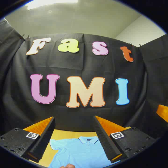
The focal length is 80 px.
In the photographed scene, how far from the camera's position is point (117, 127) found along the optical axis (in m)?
0.091

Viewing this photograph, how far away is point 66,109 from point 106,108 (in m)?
0.351

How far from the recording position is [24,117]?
1.718ft

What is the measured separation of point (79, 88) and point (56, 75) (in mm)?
228

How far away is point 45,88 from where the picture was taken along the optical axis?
599 mm

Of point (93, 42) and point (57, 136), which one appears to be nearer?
point (57, 136)

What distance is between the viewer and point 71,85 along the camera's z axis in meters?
0.619

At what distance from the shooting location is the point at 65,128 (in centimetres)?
57.5

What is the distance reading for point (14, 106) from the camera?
51.4cm

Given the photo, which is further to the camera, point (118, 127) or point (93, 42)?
point (93, 42)

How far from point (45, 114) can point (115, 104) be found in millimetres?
650

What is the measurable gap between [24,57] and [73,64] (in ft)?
2.165

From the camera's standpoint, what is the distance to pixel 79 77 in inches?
25.51

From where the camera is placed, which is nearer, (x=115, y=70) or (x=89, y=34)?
(x=115, y=70)

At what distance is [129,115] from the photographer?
632 mm

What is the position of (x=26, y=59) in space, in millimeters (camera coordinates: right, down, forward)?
(-680, -340, 649)

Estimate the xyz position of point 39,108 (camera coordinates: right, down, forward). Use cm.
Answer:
(-39.6, 25.9, 55.7)
